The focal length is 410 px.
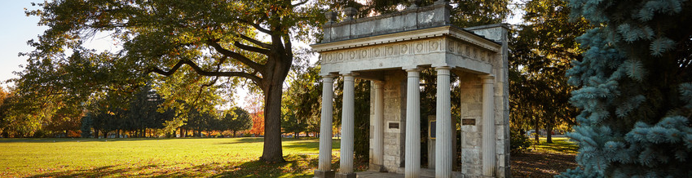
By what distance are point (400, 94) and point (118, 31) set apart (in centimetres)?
1196

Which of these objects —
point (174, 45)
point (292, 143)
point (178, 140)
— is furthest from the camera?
point (178, 140)

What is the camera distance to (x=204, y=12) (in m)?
14.5

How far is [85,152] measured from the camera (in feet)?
87.7

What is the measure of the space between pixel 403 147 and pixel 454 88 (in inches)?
215

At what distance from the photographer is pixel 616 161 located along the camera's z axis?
3.37 meters

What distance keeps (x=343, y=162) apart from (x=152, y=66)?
896 cm

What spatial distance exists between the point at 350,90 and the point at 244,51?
10256 millimetres

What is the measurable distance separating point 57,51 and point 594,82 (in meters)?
17.2

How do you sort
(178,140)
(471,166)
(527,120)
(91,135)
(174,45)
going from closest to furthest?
(471,166) < (174,45) < (527,120) < (178,140) < (91,135)

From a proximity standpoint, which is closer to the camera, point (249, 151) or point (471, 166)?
point (471, 166)

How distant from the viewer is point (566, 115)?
19.5m

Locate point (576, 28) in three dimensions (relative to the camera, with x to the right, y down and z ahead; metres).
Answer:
(9.11, -2.36, 15.78)

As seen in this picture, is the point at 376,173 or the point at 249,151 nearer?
the point at 376,173

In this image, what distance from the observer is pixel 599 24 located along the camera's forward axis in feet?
12.9

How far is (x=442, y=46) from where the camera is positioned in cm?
1023

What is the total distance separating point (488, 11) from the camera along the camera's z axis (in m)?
17.5

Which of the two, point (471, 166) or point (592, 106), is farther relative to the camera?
point (471, 166)

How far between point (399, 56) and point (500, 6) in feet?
28.6

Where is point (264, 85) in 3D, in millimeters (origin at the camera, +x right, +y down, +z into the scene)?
(-3786, -166, 19052)

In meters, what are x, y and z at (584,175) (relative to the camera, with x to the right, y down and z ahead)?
(2.65, 0.96, 4.44)

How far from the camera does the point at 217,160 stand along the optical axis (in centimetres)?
2138

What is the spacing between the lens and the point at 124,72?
14476 millimetres
